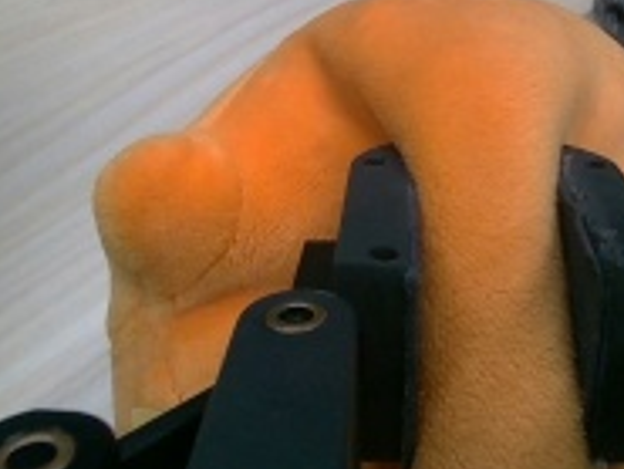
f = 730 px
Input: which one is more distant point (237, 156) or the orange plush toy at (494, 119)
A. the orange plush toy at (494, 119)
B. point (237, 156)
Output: B
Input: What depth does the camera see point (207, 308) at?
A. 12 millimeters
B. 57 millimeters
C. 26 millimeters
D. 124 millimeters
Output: D
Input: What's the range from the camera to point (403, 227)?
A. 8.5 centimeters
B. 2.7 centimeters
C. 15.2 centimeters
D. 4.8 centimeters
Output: A
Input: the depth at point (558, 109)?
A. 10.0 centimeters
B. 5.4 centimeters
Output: A
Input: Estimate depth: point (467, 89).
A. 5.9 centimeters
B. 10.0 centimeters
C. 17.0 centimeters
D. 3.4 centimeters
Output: B
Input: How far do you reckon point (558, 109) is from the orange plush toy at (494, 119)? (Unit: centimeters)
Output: 1.2 centimeters
